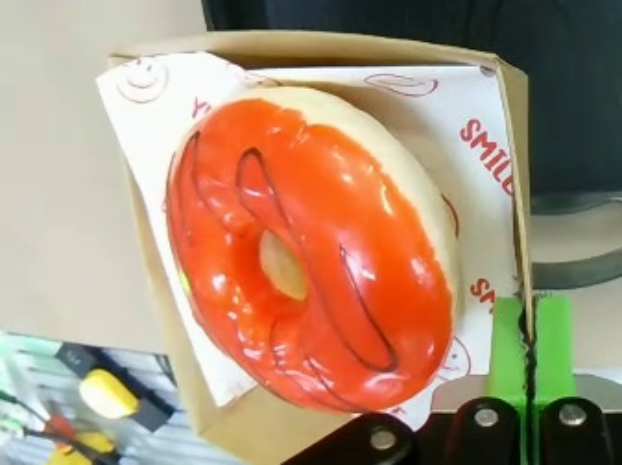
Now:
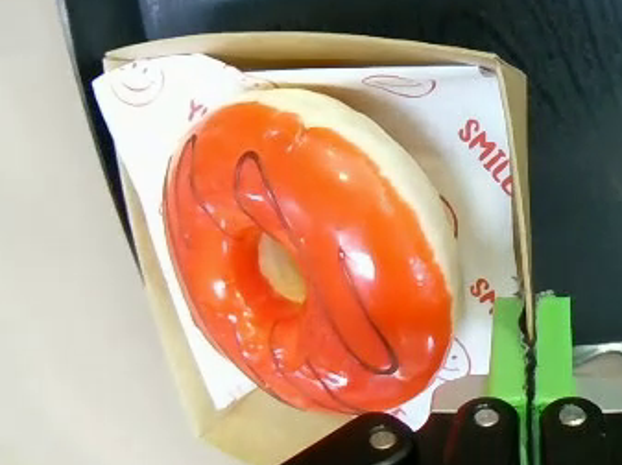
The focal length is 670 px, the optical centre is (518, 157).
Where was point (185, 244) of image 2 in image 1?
moved
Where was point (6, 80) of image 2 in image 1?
out of view
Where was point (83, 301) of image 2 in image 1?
hidden
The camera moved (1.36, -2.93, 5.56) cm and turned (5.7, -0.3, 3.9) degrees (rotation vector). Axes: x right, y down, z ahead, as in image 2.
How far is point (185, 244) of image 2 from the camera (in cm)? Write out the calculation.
Same point in image 1: it moved, so can't triangulate
Depth ≈ 15.1 cm
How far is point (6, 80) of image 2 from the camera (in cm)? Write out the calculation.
Same point in image 1: out of view, so can't triangulate
Depth ≈ 22.9 cm
